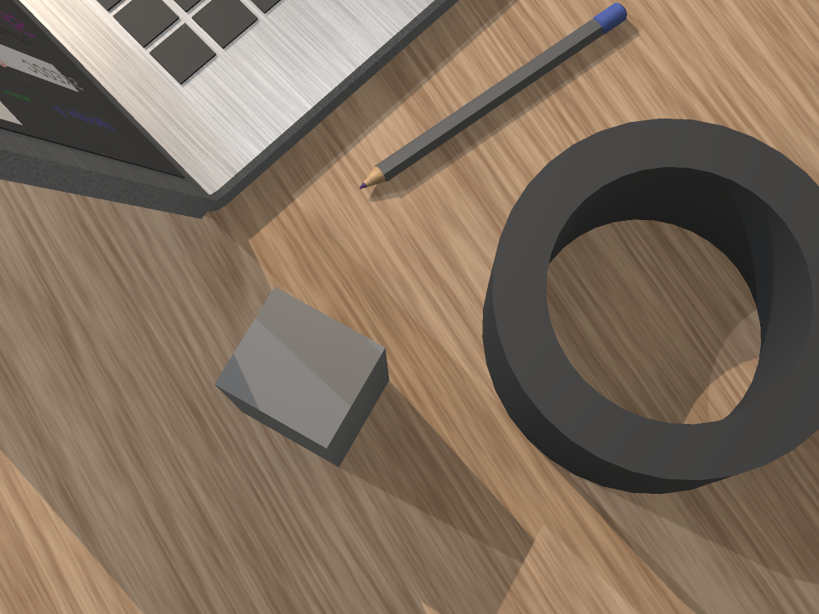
the block at column 305, row 376 z-depth ... 11.9 in.
the pencil at column 496, row 95 depth from viewpoint ... 14.6 in.
the spot at column 384, row 310 distance from lens ... 14.1 in.
depth reading for the spot at column 710, row 28 ... 15.1 in.
Euclidean the pencil at column 496, row 95–the block at column 305, row 376 ... 5.1 in.
distance from camera to the spot at column 177, row 170 ... 13.7 in.
the spot at column 540, row 291 camera distance ... 12.2 in.
